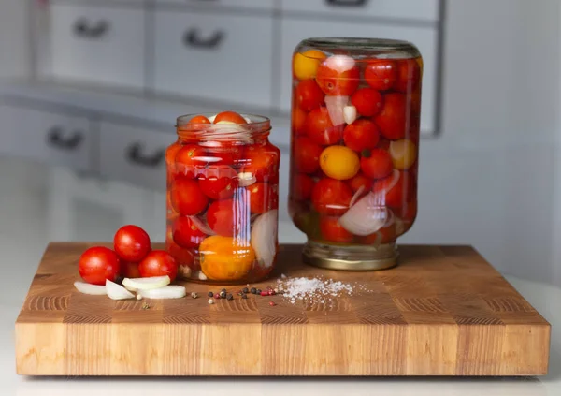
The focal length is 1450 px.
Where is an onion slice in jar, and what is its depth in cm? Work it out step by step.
Location: (266, 237)
Edges: (264, 266), (268, 211)
Apparent size = √((268 - 264)² + (266 - 211)²) = 55 px
Physical size ≈ 4.5 cm
Distance = focal length · physical size / apparent size = 1450 · 4.5 / 55 = 118.6 cm
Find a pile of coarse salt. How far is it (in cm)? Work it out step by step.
Location: (311, 289)
Edges: (277, 287), (352, 290)
Apparent size = √((352 - 277)² + (290 - 287)²) = 75 px
Physical size ≈ 6.1 cm
Distance = focal length · physical size / apparent size = 1450 · 6.1 / 75 = 117.9 cm
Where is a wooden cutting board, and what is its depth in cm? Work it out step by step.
Location: (289, 336)
Edges: (16, 329), (543, 321)
Apparent size = √((543 - 16)² + (329 - 321)²) = 527 px
Physical size ≈ 39.2 cm
Distance = focal length · physical size / apparent size = 1450 · 39.2 / 527 = 107.9 cm
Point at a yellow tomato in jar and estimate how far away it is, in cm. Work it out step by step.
Location: (225, 258)
Edges: (200, 253), (252, 264)
Apparent size = √((252 - 200)² + (264 - 253)²) = 53 px
Physical size ≈ 4.3 cm
Distance = focal length · physical size / apparent size = 1450 · 4.3 / 53 = 117.6 cm
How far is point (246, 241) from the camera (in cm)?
117.2
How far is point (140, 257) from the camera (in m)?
1.186
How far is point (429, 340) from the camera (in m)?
1.075
